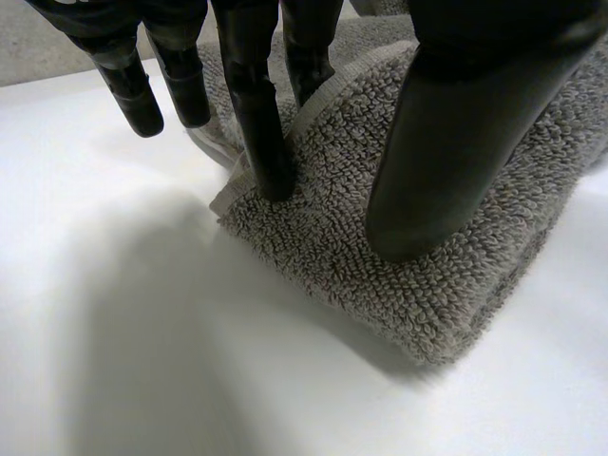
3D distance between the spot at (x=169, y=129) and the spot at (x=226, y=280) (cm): 22.4
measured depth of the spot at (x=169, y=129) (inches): 15.6
